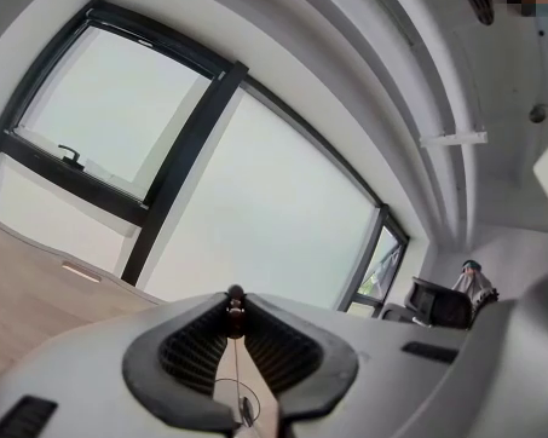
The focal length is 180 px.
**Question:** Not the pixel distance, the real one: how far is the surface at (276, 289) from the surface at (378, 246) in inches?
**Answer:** roughly 54.5 inches

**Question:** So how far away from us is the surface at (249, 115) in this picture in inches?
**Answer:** roughly 36.6 inches

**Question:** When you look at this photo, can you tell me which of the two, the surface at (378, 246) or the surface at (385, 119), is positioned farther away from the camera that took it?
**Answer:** the surface at (378, 246)

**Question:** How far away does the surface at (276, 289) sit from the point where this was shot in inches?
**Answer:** roughly 47.9 inches

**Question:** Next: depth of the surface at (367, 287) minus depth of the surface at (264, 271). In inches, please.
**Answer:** roughly 34.5 inches

